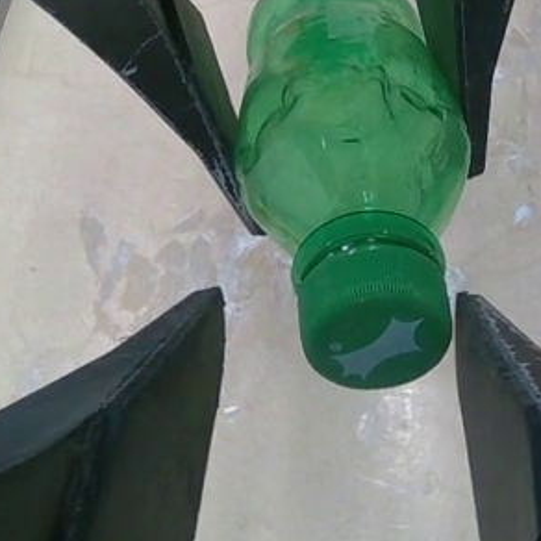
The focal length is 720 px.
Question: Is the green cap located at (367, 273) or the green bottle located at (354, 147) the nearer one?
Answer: The green cap

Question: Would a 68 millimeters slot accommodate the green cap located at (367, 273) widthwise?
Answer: Yep

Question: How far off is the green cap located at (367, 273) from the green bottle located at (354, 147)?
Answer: Roughly 0.038 meters

